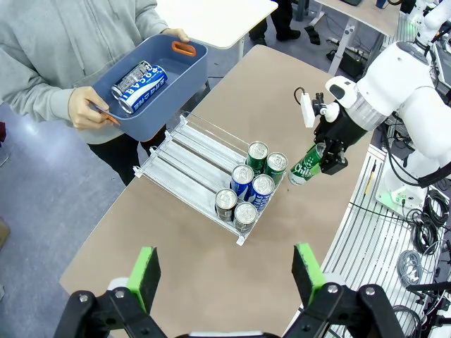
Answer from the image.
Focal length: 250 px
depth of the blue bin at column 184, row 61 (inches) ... 26.0
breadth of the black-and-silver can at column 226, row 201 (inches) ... 1.8
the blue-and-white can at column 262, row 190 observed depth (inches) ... 22.6
